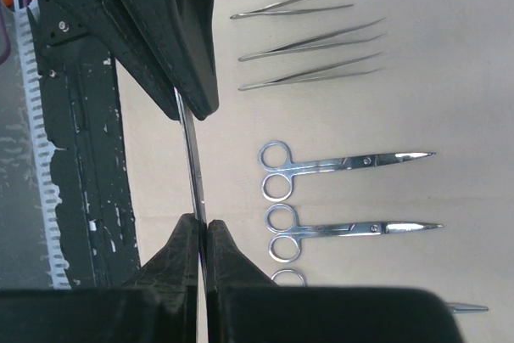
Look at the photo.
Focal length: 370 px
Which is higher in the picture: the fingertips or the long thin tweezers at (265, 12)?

the long thin tweezers at (265, 12)

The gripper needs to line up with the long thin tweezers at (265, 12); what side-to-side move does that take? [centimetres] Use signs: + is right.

5.0

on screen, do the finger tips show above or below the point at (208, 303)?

above

